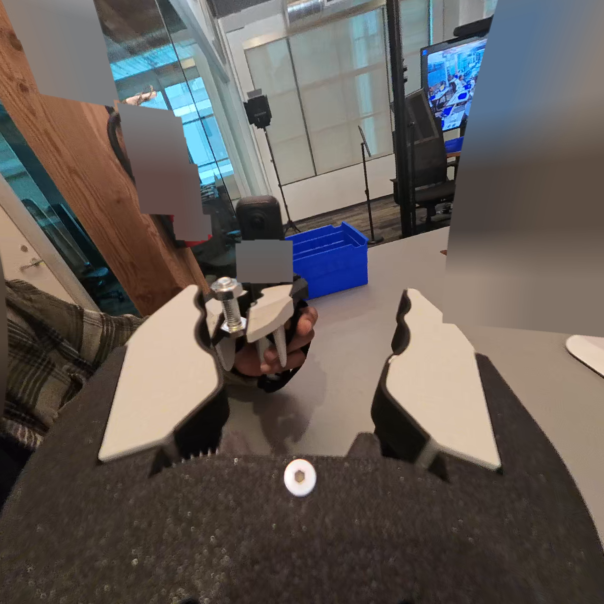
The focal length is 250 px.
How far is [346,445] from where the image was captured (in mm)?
267

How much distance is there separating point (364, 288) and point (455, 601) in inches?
20.96

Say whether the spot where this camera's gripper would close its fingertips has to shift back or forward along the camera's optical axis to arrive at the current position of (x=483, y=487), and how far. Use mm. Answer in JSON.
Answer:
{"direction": "back", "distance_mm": 92}

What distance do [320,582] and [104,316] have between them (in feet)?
1.636

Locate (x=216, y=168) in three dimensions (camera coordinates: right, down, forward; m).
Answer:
(-1.448, -2.278, 4.312)

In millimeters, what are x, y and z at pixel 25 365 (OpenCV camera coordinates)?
(-322, 74, 295)

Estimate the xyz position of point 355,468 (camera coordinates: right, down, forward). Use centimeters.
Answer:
(1.1, 3.3, 5.1)

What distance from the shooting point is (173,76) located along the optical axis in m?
3.713

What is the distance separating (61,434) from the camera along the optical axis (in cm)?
5.9

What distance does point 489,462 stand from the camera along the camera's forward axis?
0.183ft

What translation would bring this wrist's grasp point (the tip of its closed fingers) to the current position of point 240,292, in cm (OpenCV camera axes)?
(-3.7, 0.3, 1.0)

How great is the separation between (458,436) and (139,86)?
529.1cm

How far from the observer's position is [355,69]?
13.732 ft

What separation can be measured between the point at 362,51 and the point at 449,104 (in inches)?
73.45

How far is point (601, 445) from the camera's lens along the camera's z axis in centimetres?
21.4

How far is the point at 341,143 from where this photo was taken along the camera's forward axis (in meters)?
4.654

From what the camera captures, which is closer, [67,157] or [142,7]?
[67,157]

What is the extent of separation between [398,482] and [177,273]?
824 millimetres

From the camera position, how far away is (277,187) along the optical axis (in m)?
4.637

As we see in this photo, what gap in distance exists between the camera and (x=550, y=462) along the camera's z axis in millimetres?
56

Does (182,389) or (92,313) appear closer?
(182,389)

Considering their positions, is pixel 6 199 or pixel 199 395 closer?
pixel 199 395

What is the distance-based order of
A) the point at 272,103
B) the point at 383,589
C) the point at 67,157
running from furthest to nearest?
1. the point at 272,103
2. the point at 67,157
3. the point at 383,589

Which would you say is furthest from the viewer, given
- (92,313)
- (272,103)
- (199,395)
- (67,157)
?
(272,103)

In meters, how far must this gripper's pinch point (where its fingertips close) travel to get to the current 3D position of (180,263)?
0.760

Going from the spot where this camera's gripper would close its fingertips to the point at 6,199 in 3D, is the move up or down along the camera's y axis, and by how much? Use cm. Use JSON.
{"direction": "up", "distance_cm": 64.2}

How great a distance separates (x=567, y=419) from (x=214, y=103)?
504.6 centimetres
